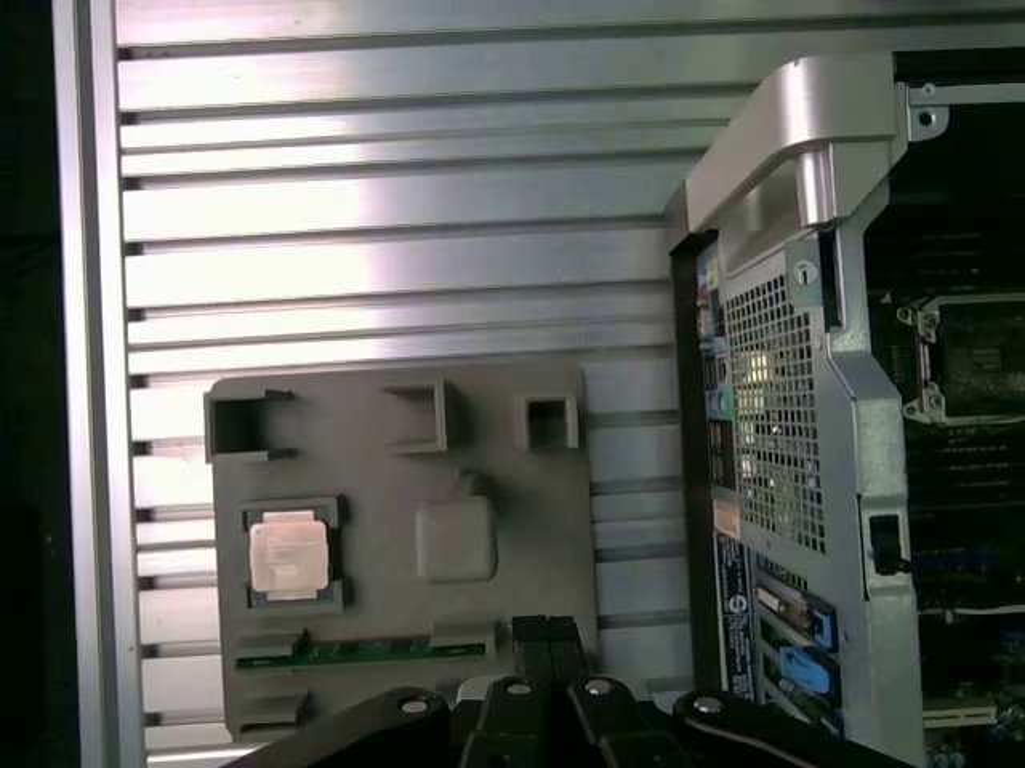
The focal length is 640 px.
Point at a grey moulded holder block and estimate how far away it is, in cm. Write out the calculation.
Pixel: (546, 420)
Endpoints: (514, 422), (578, 422)
Size in pixels = 578 - 514 = 64 px
Real size ≈ 3.4 cm
Distance from the camera = focal length * real size / size in pixels = 640 * 3.4 / 64 = 34.0 cm
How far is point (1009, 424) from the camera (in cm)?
36.3
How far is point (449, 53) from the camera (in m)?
0.386
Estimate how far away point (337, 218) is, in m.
0.381
